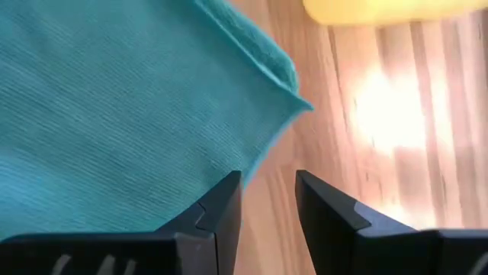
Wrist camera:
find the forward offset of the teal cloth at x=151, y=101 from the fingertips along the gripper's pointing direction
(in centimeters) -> about 2 centimeters
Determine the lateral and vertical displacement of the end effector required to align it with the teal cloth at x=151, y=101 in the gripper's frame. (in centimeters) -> left: 6 centimeters, then up: 3 centimeters
